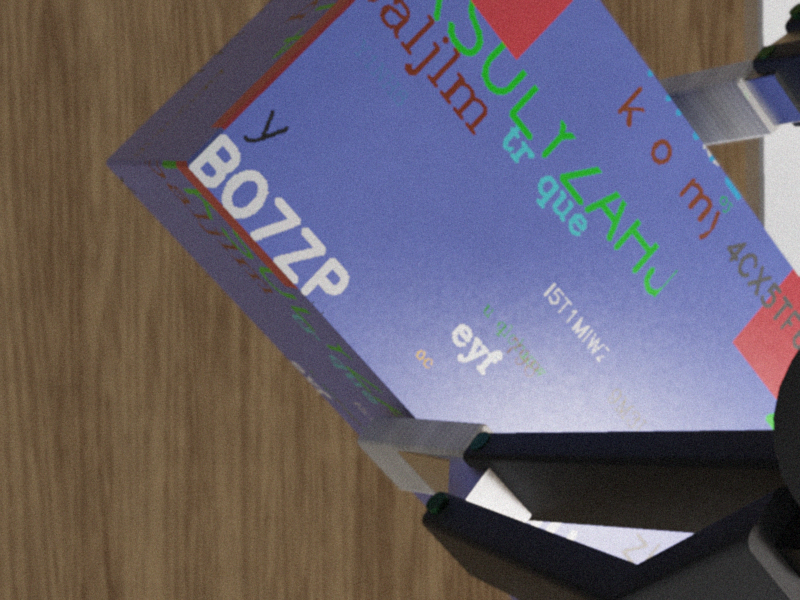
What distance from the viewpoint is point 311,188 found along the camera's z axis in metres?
0.297

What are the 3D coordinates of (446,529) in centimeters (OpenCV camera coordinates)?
(0.9, 4.2, 27.0)

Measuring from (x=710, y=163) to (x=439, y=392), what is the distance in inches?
3.36

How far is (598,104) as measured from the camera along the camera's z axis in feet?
1.070

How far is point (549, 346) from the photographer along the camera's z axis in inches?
12.84

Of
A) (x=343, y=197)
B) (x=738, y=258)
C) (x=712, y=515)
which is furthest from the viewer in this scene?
(x=738, y=258)

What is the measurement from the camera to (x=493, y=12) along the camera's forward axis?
31.2cm

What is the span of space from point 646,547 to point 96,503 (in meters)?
1.347

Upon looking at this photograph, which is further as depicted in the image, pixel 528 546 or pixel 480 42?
pixel 480 42

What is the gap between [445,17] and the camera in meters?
0.307

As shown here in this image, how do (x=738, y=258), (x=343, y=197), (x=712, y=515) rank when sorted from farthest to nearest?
1. (x=738, y=258)
2. (x=343, y=197)
3. (x=712, y=515)

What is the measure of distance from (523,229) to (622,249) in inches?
1.04

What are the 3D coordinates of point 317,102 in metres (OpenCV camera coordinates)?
(-0.017, -0.040, 0.296)

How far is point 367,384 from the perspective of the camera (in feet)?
1.054

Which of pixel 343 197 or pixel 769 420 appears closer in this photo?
pixel 343 197

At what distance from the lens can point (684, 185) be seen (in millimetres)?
338

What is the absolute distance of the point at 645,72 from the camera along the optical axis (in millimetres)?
331

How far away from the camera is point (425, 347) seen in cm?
31.2

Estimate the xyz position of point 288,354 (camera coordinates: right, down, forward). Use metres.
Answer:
(-0.027, 0.013, 0.358)

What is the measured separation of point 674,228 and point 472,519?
104mm

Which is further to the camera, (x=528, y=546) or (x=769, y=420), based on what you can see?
(x=769, y=420)

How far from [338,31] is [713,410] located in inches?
5.04

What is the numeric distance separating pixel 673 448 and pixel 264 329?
13.9 cm
